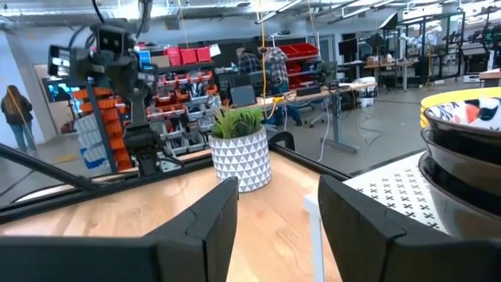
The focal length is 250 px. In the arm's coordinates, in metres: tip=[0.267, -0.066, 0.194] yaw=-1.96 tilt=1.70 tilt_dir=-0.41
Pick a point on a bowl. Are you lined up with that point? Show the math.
Bowl: pixel (468, 211)
Where the gripper would land, going straight down: below the picture
Error right in the picture: about 0.075 m
Error up in the picture: about -0.009 m (measured parallel to the ground, though from here the point appears above the landing spot)
Picture right, in the arm's axes = (cos(yaw), sin(yaw)) = (cos(-1.96), sin(-1.96)) = (-0.379, -0.925)
Picture up, in the arm's axes = (-sin(yaw), cos(yaw)) = (0.925, -0.379)
Move = error right * picture right + error up * picture up = 0.075 * (-0.379, -0.925) + (-0.009) * (0.925, -0.379) = (-0.037, -0.066) m
Target = tip + move = (0.267, -0.066) + (-0.037, -0.066) = (0.230, -0.132) m
Length of the move = sqrt((-0.037)^2 + (-0.066)^2) = 0.076 m
Lined up (within 0.02 m)? 0.076 >= 0.02, so no
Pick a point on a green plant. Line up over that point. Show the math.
Green plant: pixel (237, 124)
Where the gripper would land, going straight down: below the picture
Error right in the picture: about -0.051 m
Error up in the picture: about 0.434 m
Picture right, in the arm's axes = (cos(yaw), sin(yaw)) = (cos(-1.96), sin(-1.96)) = (-0.379, -0.925)
Picture up, in the arm's axes = (-sin(yaw), cos(yaw)) = (0.925, -0.379)
Move = error right * picture right + error up * picture up = -0.051 * (-0.379, -0.925) + 0.434 * (0.925, -0.379) = (0.421, -0.117) m
Target = tip + move = (0.267, -0.066) + (0.421, -0.117) = (0.688, -0.183) m
Length of the move = sqrt(0.421^2 + (-0.117)^2) = 0.437 m
Lined up before the move (within 0.02 m)? 0.437 >= 0.02, so no
